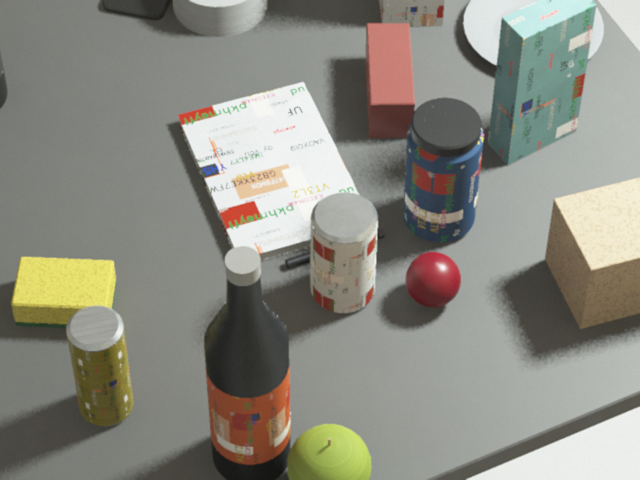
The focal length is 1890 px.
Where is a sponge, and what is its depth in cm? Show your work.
Location: (60, 289)
Edges: (14, 291), (114, 295)
Span in the image = √((114 - 14)² + (295 - 291)²) = 100 px
Actual span ≈ 10.0 cm
Distance from the camera = focal length × actual span / span in the image = 1890 × 10.0 / 100 = 189.0 cm
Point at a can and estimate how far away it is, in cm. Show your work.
Location: (100, 365)
Edges: (73, 369), (127, 362)
Span in the image = √((127 - 73)² + (369 - 362)²) = 54 px
Actual span ≈ 5.1 cm
Distance from the camera = focal length × actual span / span in the image = 1890 × 5.1 / 54 = 178.5 cm
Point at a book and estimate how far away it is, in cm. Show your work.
Location: (266, 167)
Edges: (210, 195), (333, 143)
Span in the image = √((333 - 210)² + (195 - 143)²) = 134 px
Actual span ≈ 15.1 cm
Distance from the camera = focal length × actual span / span in the image = 1890 × 15.1 / 134 = 213.0 cm
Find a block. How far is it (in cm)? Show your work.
Location: (389, 80)
Edges: (367, 81), (412, 79)
Span in the image = √((412 - 367)² + (81 - 79)²) = 45 px
Actual span ≈ 4.9 cm
Distance from the camera = focal length × actual span / span in the image = 1890 × 4.9 / 45 = 205.8 cm
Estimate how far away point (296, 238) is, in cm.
197.8
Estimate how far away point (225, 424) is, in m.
1.731
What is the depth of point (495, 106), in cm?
202.6
